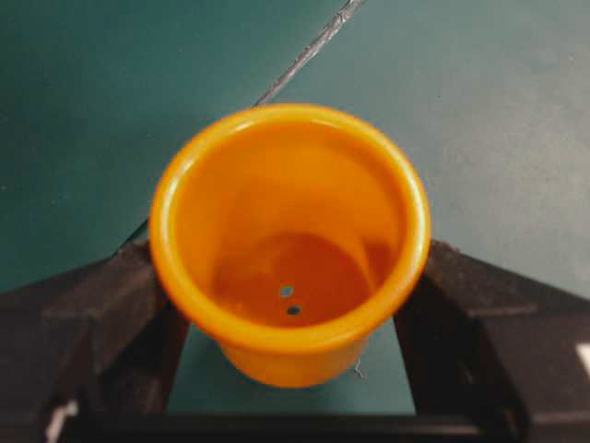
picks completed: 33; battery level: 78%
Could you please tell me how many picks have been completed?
So far, 33 picks have been completed.
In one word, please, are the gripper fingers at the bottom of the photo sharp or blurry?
Blurry
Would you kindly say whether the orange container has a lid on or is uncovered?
Uncovered, with no lid
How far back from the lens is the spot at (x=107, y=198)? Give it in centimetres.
19.7
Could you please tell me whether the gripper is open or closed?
The gripper is open, with its dark fingers set well apart.
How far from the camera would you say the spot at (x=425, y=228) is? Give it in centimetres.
11.4
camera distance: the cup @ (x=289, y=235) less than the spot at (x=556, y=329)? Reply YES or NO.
NO.
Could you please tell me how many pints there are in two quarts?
There are four pints in two quarts.
